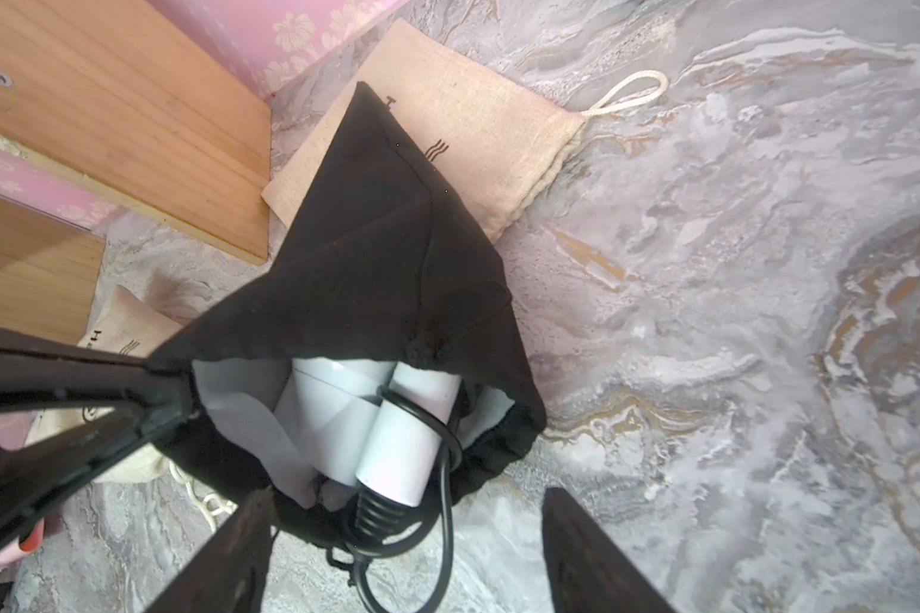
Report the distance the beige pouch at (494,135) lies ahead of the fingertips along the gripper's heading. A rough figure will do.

approximately 24 centimeters

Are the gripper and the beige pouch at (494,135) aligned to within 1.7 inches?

nope

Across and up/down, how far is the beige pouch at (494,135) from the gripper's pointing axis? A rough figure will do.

6 centimeters to the right, then 5 centimeters up

